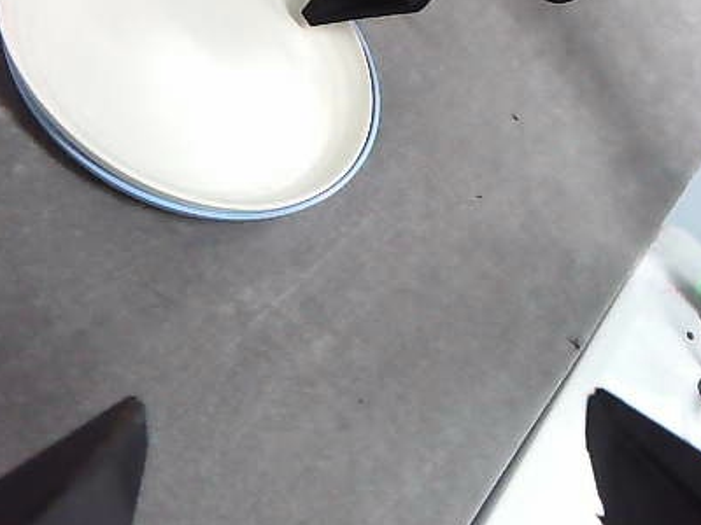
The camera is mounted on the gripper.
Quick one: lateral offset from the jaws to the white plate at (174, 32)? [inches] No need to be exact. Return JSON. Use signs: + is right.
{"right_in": -4}

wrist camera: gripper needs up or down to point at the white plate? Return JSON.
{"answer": "up"}

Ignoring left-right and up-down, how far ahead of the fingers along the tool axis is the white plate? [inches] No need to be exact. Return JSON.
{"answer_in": 14}

